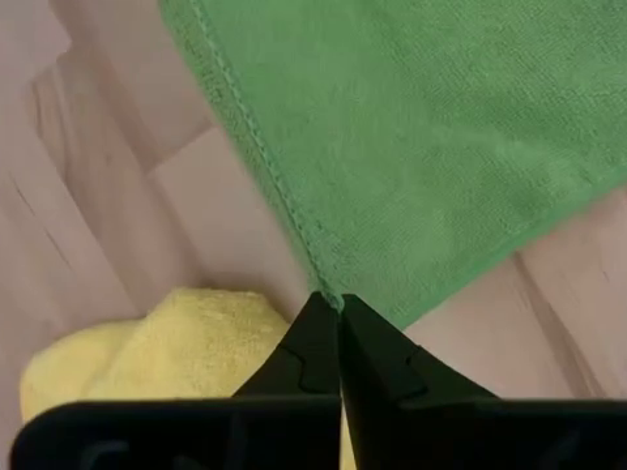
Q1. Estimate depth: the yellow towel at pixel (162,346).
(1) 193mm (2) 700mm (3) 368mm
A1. 1

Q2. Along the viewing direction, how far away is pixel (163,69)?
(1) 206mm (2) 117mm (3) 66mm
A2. 1

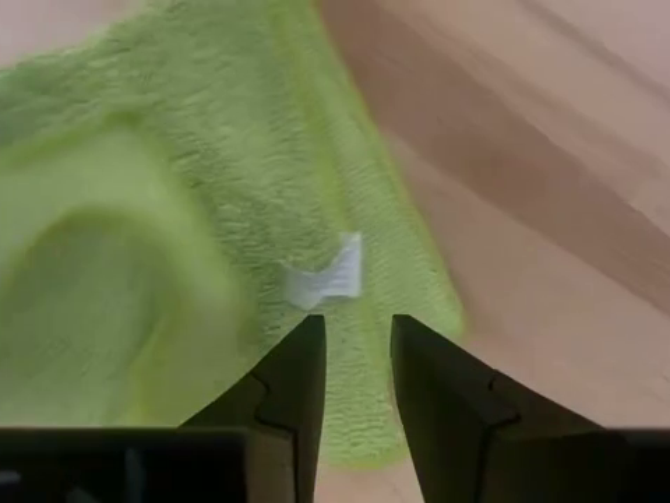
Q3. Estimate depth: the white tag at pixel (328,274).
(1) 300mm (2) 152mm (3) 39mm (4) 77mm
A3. 2

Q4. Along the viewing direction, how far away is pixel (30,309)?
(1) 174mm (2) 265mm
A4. 1

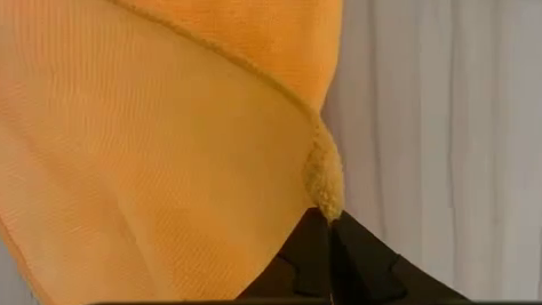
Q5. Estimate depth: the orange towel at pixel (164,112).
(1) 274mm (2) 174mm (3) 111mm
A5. 2

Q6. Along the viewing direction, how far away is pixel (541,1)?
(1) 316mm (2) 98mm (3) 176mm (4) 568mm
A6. 3

